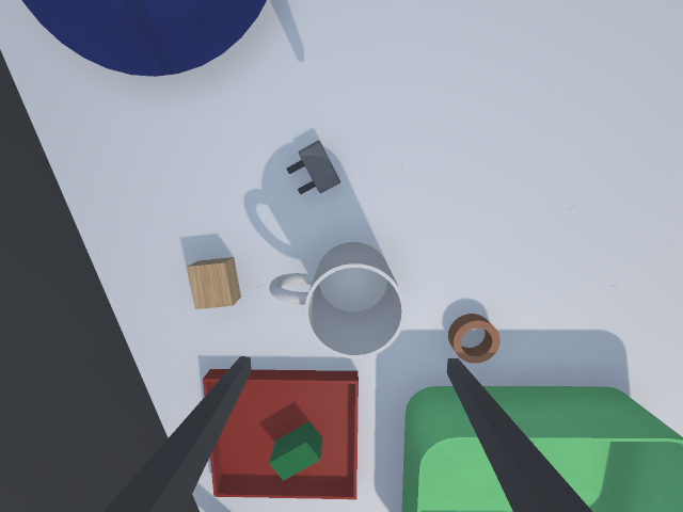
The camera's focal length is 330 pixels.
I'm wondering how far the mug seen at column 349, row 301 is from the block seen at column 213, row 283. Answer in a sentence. The direct distance between the block seen at column 213, row 283 and the mug seen at column 349, row 301 works out to 5.5 inches.
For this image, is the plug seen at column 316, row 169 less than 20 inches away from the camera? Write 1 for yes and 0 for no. 1
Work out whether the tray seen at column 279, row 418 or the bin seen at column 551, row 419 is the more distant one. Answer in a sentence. From the camera's viewpoint, the farther of the tray seen at column 279, row 418 and the bin seen at column 551, row 419 is the tray.
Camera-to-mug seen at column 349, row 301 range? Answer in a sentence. The mug seen at column 349, row 301 appears at a camera distance of 13.9 inches.
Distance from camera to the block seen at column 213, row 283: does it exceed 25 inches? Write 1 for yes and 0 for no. 0
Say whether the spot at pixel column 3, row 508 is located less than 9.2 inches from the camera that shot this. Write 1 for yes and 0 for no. 0
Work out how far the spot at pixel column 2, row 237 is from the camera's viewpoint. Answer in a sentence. Along the camera's viewing axis, the spot at pixel column 2, row 237 is 20.6 inches out.
